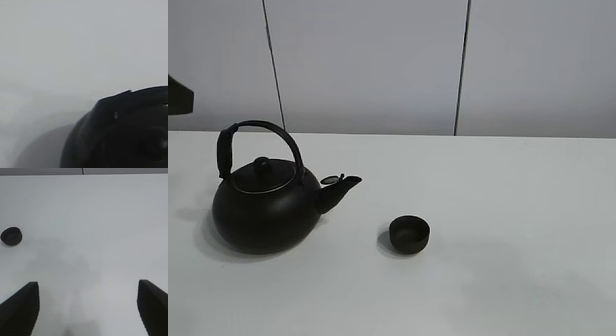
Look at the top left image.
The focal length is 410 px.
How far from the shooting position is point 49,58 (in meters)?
0.436

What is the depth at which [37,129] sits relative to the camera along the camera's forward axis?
365 mm

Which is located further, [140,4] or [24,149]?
[140,4]

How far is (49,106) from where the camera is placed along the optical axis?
387 mm

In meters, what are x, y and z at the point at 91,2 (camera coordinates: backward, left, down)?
(-0.508, -0.009, -0.101)

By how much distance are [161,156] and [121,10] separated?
0.273 m

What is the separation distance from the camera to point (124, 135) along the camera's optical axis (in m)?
0.277

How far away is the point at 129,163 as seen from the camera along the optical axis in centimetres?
26.6

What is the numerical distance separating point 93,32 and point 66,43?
0.037 meters

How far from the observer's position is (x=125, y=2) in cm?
51.3

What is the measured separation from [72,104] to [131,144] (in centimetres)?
12.7

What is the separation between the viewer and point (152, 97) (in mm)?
233

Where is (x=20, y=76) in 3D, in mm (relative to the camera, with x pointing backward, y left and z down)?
(-414, 64, -8)

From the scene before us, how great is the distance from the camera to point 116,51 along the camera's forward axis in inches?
17.86

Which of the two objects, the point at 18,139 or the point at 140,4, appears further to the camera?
the point at 140,4

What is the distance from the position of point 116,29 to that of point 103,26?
15mm

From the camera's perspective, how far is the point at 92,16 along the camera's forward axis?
0.492m

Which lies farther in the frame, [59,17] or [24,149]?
[59,17]

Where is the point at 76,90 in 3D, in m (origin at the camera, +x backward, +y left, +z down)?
(-0.407, 0.008, 0.006)

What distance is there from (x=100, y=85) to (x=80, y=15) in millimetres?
114
